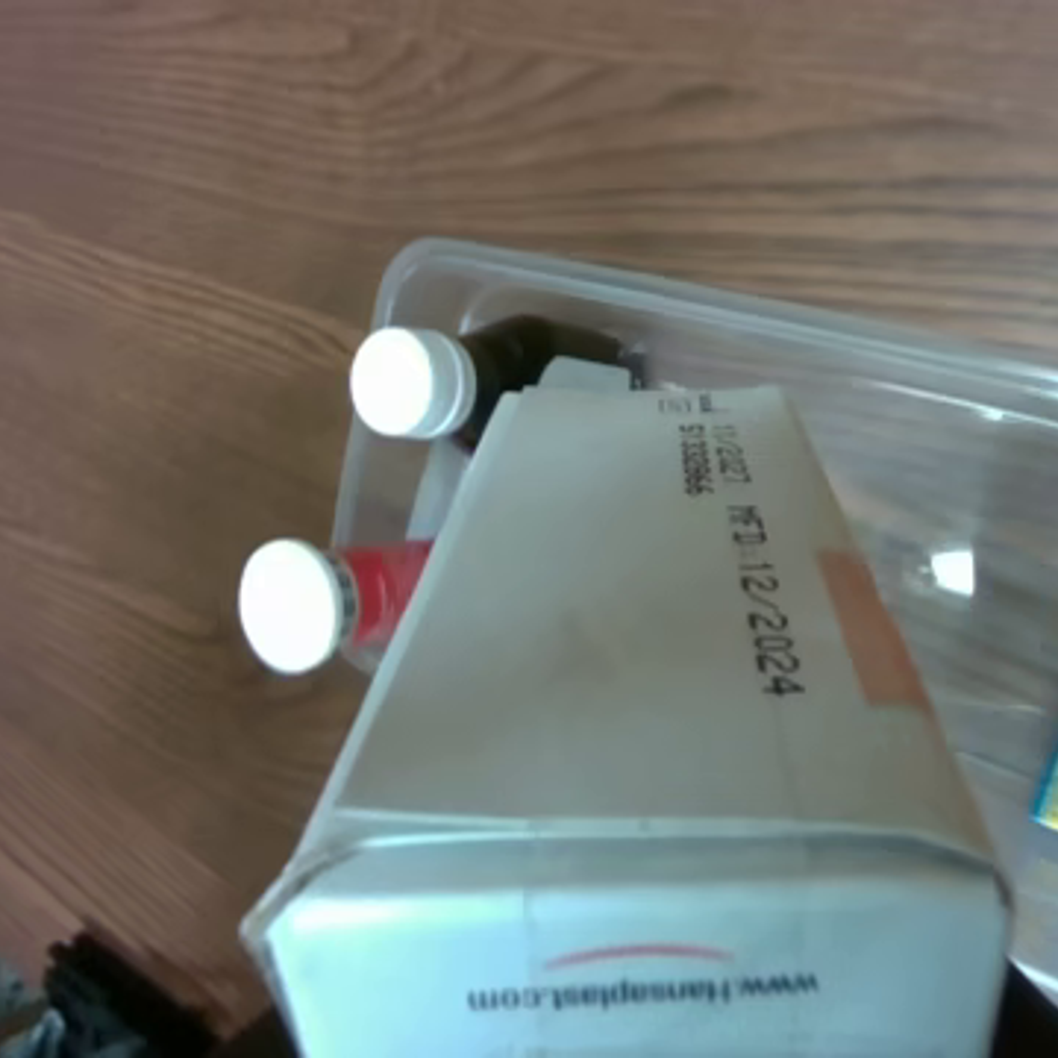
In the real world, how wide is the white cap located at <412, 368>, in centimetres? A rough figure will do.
4 centimetres or so.
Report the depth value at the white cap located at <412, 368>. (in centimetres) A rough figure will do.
The white cap located at <412, 368> sits about 26 centimetres away.
